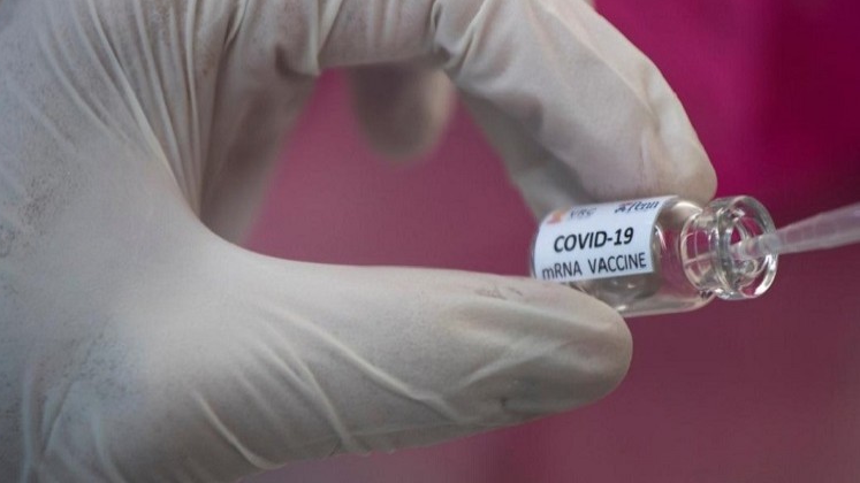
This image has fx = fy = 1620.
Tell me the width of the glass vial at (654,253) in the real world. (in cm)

The glass vial at (654,253): about 1.6 cm.

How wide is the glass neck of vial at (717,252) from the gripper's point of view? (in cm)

It's about 1.3 cm across.

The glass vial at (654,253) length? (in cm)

I make the glass vial at (654,253) about 3.3 cm.

